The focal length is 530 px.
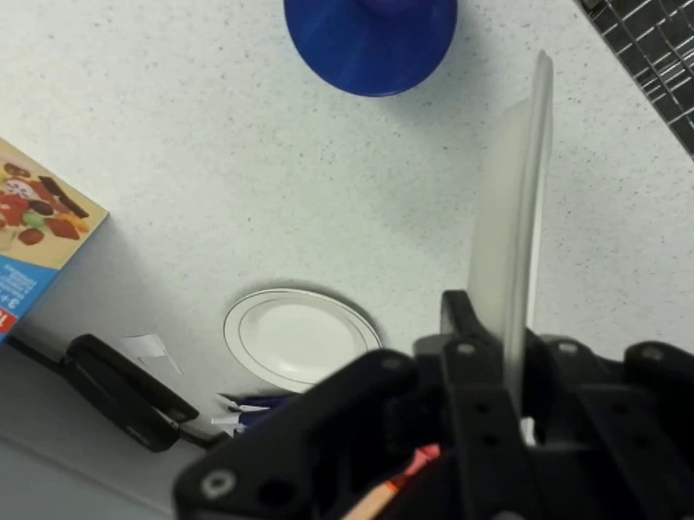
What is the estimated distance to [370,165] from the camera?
38.6cm

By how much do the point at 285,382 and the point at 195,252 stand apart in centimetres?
17.6

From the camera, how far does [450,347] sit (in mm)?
126

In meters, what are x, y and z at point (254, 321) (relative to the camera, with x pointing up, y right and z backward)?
(-0.060, -0.090, -0.522)

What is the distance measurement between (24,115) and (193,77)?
14.7 centimetres

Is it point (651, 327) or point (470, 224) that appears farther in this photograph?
point (651, 327)

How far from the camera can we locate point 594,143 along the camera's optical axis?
343mm

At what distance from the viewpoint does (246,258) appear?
47.3cm

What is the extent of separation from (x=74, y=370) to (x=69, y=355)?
1.8 centimetres

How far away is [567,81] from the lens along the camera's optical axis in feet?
1.047

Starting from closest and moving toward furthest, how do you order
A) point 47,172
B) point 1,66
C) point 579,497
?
point 579,497 → point 1,66 → point 47,172

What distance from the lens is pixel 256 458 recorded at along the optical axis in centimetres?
9.2

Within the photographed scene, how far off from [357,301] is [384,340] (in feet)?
0.188

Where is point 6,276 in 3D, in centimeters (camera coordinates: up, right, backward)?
(-1.2, -23.6, -38.0)

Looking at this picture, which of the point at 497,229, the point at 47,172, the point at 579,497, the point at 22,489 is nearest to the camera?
the point at 579,497

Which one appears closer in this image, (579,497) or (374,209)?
(579,497)

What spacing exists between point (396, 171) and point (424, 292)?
4.95 inches

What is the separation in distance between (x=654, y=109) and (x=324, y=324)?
12.75 inches

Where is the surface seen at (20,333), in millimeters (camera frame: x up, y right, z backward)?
(-83, -366, -614)

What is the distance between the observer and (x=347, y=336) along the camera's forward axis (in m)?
0.514

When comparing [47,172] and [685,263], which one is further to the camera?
[47,172]

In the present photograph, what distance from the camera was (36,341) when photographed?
24.46 inches

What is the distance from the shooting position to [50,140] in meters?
0.421
